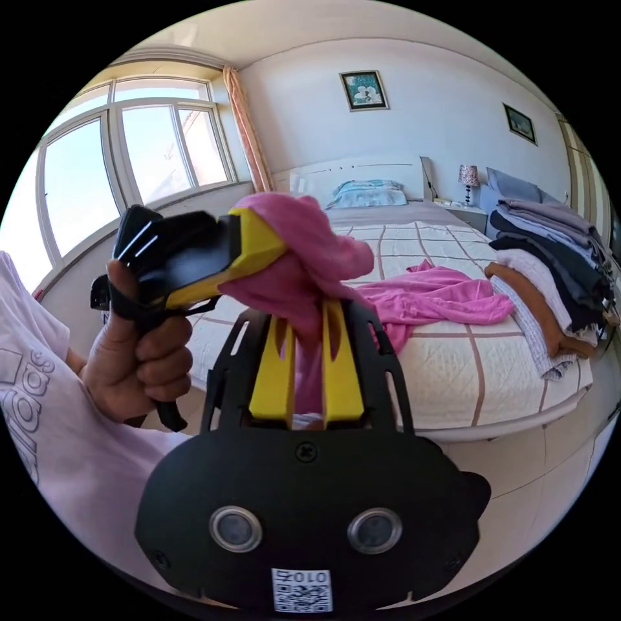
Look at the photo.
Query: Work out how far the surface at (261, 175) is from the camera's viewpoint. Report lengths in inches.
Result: 65 inches
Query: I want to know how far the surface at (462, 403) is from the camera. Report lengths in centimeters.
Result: 21 centimeters
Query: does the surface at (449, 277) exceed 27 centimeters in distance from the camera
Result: yes
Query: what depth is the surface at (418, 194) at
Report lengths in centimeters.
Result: 149 centimeters
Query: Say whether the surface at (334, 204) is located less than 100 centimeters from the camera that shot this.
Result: no
